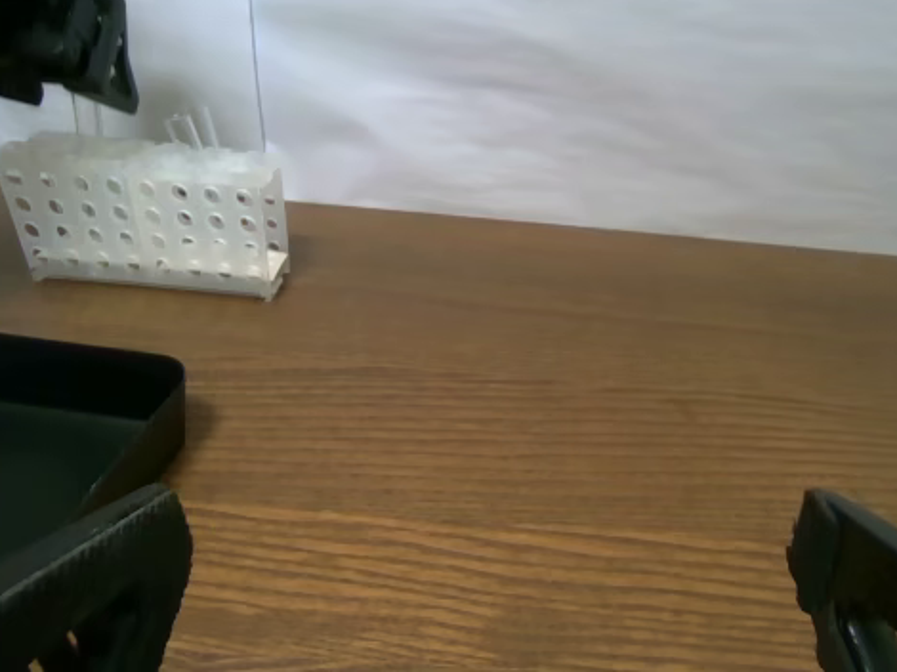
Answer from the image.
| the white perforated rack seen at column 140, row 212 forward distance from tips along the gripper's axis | 0.342 meters |
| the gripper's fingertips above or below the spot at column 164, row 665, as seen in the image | Above |
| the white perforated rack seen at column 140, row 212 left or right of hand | Left |
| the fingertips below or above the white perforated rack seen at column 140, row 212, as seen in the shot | Below |
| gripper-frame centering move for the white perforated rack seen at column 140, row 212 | Left: 0.248 meters / down: 0.057 meters |
